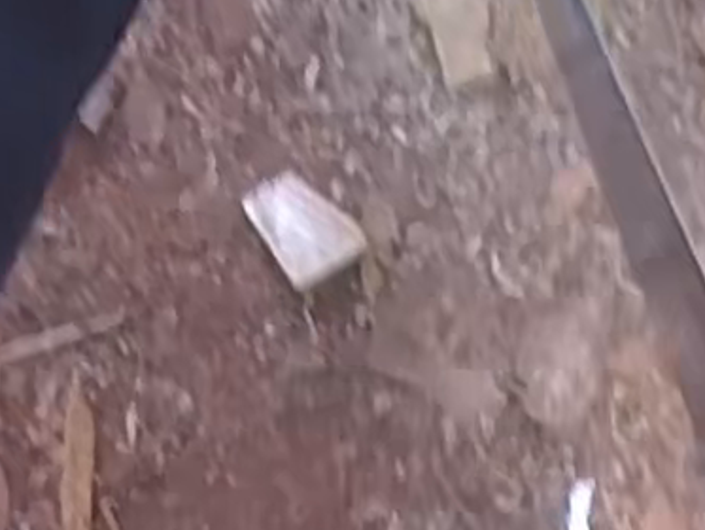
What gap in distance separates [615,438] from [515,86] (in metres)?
0.117

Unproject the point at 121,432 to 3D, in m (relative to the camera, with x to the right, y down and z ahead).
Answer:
(-0.074, 0.054, 0.426)

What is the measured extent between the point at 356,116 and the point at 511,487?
129mm

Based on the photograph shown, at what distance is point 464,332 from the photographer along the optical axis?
1.394 ft

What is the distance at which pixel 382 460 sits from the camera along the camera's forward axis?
1.385 feet

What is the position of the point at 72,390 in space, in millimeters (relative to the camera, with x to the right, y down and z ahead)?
(-90, 40, 428)

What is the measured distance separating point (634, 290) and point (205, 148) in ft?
0.477

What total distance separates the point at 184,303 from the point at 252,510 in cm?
7.0

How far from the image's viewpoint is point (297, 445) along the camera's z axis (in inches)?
16.69

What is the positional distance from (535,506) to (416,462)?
0.040 metres

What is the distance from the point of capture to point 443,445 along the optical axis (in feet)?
1.387

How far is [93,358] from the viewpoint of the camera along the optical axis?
43.0 centimetres

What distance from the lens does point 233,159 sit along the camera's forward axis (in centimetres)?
43.8

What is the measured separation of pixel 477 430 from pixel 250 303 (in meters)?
0.083

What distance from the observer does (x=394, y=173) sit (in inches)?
17.16

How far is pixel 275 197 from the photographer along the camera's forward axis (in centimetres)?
43.2

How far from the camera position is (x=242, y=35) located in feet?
1.457

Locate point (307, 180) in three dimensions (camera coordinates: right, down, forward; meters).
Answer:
(-0.015, -0.027, 0.435)
